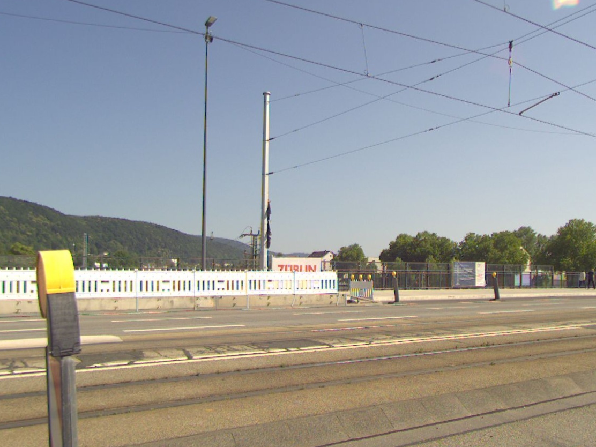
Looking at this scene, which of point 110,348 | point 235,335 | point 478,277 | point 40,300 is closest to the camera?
point 110,348

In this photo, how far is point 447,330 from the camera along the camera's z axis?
992 centimetres

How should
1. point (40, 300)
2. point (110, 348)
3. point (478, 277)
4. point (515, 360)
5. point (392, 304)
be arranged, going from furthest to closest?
1. point (478, 277)
2. point (392, 304)
3. point (40, 300)
4. point (110, 348)
5. point (515, 360)

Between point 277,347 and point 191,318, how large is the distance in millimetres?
6891

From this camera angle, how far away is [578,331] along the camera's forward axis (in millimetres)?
10060

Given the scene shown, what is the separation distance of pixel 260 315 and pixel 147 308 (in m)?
5.32

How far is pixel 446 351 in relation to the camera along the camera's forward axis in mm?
7562

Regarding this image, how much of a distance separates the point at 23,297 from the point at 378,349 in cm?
1332

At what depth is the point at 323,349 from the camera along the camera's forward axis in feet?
25.0

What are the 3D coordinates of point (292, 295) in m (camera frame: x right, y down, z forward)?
(-0.21, 2.88, 21.81)

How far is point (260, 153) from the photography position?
25738mm

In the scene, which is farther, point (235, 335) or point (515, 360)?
point (235, 335)

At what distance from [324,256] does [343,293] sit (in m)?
6.20

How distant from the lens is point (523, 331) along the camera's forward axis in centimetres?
994

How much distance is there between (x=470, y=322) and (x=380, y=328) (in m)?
2.50

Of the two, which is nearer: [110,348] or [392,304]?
[110,348]

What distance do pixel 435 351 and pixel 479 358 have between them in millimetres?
755

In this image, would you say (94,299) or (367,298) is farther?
(367,298)

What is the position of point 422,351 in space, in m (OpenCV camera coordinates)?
(1.81, 1.80, 7.61)

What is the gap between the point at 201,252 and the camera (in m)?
24.1

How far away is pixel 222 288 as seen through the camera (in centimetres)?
2043

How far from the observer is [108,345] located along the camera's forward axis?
7.98 meters

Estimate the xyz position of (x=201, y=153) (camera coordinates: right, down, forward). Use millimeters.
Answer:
(-4365, -3022, 24133)
